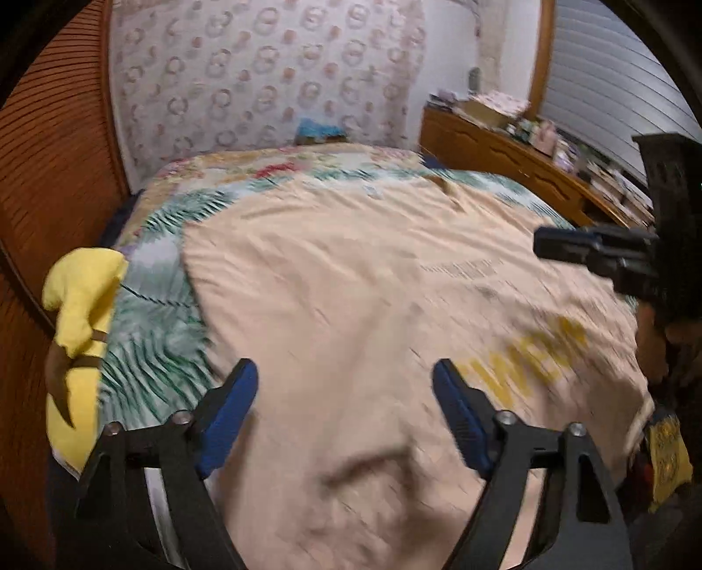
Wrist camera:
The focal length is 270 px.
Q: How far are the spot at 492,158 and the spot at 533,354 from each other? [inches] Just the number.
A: 67.9
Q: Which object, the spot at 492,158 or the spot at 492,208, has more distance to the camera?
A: spot at 492,158
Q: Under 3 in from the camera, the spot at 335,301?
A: No
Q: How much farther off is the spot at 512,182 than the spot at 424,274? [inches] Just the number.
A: 9.4
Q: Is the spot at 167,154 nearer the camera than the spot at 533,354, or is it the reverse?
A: spot at 533,354
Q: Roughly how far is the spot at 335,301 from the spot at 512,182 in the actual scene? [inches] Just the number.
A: 20.4
